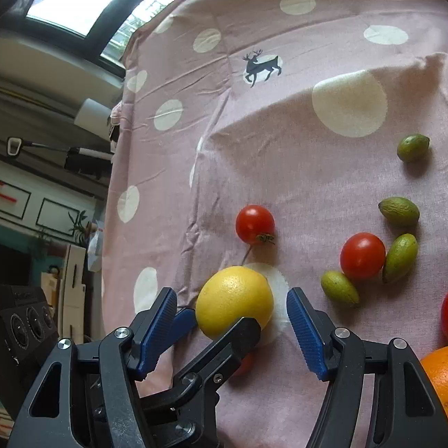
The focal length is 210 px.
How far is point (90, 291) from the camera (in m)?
1.671
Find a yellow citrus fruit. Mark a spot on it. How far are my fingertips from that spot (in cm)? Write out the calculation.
Where the fingertips would meet: pixel (233, 294), depth ≈ 12.9 cm
Yellow citrus fruit: pixel (236, 293), depth ≈ 12.6 cm
Ahead = object depth - fingertip depth = 12.6 - 12.9 = -0.3 cm
Right of the fingertips ≈ 0.2 cm
Down from the fingertips ≈ -0.2 cm
Total distance = √(ahead² + right² + down²) = √((-0.3)² + 0.2² + (-0.2)²) = 0.4 cm
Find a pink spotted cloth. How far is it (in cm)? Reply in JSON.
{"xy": [303, 143], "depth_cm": 16.3}
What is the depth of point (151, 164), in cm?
34.6
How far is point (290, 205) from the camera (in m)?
0.167
